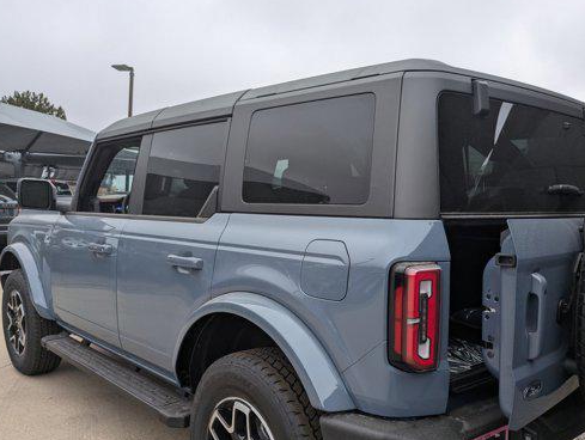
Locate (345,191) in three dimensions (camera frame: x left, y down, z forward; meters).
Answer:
(-0.20, -0.11, 2.00)

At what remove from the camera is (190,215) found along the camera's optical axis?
278cm

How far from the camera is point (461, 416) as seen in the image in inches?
70.0

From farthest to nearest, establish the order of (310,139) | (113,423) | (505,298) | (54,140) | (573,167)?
1. (54,140)
2. (113,423)
3. (573,167)
4. (310,139)
5. (505,298)

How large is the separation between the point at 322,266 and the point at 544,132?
4.55 feet

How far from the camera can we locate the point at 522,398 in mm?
1762

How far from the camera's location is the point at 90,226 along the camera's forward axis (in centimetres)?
343

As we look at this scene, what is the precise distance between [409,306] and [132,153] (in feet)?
7.58

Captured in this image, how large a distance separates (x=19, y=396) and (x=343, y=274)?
3.33 m

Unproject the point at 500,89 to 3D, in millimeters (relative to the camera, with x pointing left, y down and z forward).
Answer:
(-905, -569, 2239)

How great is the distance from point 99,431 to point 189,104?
2165mm

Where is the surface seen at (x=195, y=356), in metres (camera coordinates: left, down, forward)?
(0.48, 0.68, 2.63)

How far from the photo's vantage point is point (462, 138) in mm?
2022

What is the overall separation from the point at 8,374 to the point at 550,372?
4324 millimetres

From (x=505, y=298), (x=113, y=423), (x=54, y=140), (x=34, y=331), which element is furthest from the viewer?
(x=54, y=140)

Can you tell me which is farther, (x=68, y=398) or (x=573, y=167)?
(x=68, y=398)

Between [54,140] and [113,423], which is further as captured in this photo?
[54,140]

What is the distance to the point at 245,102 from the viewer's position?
2549 millimetres

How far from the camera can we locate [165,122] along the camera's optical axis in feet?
10.1

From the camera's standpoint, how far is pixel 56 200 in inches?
156

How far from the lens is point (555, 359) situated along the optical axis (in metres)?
1.91

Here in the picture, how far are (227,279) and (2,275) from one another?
3505 mm

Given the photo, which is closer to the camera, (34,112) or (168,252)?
(168,252)
